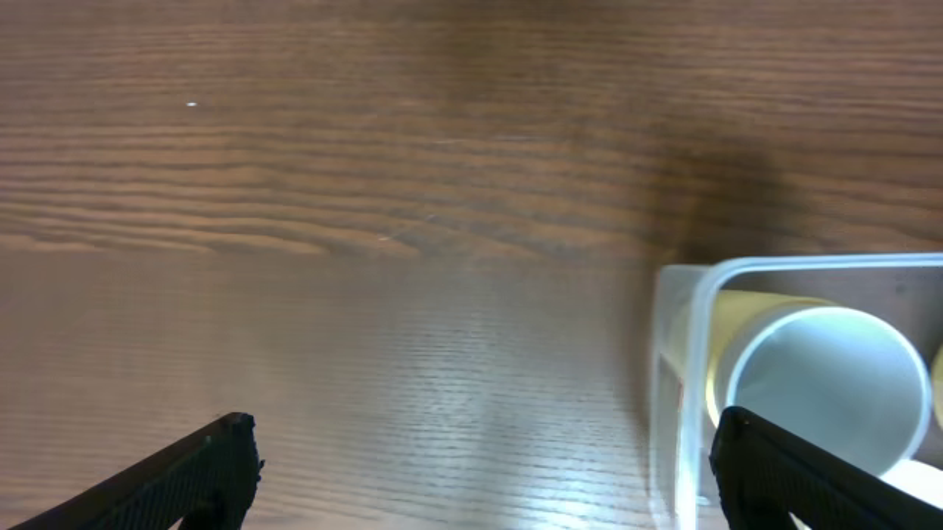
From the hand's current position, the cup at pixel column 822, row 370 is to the right.
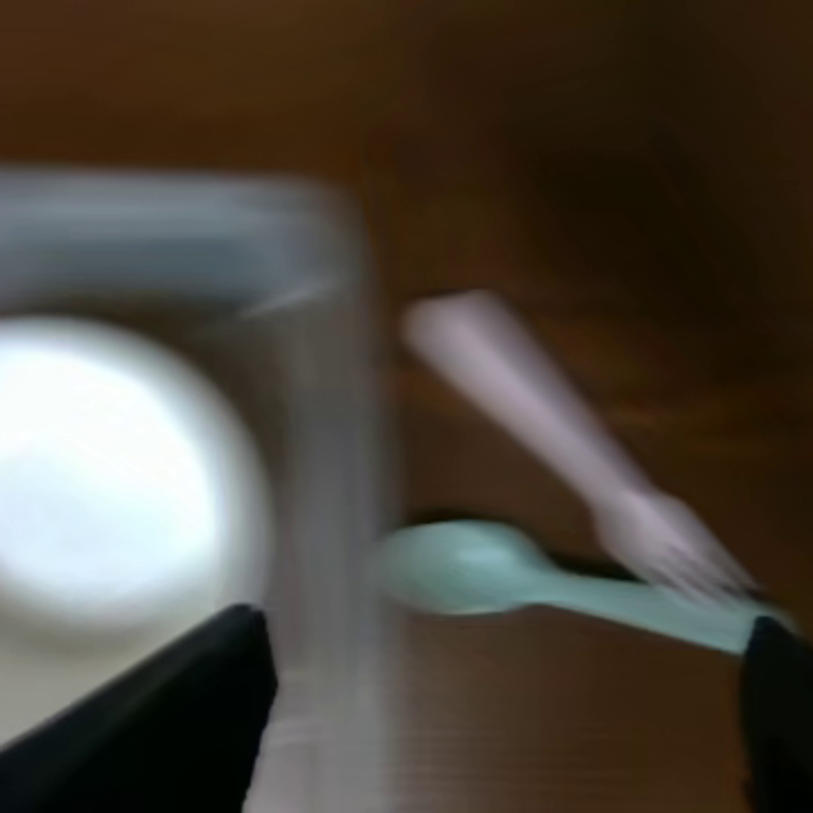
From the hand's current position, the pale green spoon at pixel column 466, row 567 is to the left.
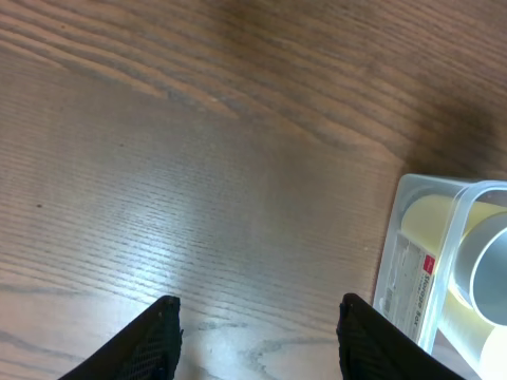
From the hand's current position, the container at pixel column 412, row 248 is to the right.
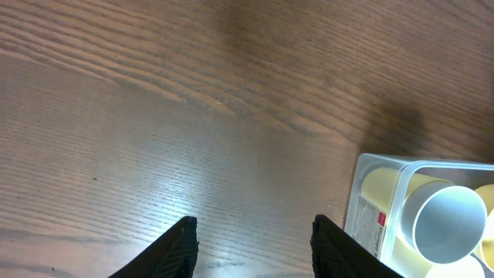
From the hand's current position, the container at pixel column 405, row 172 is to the right.
